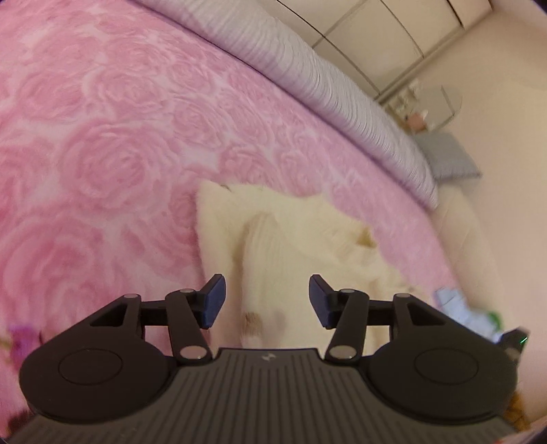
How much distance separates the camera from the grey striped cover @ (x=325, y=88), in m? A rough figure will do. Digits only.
0.71
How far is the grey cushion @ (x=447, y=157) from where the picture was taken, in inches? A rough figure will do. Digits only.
46
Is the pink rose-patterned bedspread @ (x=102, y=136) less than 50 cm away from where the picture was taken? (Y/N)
Y
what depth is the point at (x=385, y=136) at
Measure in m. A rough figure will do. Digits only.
0.90
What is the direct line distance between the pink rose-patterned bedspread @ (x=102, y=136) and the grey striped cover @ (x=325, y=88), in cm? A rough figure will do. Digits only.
69
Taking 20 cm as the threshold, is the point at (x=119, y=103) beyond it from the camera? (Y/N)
Y
